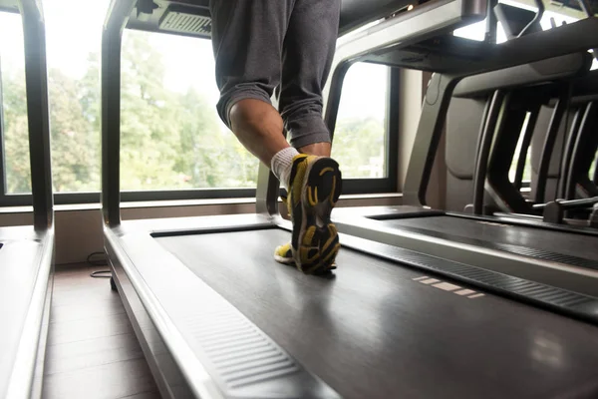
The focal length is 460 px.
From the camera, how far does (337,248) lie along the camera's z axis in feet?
3.67

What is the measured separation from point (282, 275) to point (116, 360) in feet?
1.46

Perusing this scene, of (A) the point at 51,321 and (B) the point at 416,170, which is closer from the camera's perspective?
(A) the point at 51,321

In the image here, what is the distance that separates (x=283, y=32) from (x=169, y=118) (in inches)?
62.3

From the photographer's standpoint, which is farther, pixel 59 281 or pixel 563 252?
pixel 59 281

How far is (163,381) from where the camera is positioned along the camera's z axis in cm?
74

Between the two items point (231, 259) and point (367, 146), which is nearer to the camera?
point (231, 259)

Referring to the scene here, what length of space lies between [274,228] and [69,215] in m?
0.97

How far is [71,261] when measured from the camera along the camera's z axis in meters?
2.14

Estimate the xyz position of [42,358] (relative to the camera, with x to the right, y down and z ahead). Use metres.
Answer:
(-0.44, 0.27, 0.78)

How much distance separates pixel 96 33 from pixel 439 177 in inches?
102

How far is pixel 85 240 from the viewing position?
85.1 inches

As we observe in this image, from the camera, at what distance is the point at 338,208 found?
2600 mm

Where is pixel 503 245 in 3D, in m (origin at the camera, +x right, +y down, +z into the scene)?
(0.68, 0.15, 1.53)

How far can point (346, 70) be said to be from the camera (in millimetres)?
2236

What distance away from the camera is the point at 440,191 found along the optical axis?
11.9ft

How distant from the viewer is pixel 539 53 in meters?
1.94

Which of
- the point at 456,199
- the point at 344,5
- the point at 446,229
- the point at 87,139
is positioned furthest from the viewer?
the point at 456,199

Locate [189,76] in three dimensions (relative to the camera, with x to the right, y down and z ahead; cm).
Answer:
(-63, -71, 266)

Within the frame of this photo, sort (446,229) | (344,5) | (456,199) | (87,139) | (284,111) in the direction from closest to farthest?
1. (284,111)
2. (344,5)
3. (446,229)
4. (87,139)
5. (456,199)

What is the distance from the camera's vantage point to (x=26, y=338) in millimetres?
694

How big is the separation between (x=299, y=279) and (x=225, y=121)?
0.46 meters

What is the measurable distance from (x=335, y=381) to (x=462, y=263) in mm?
827
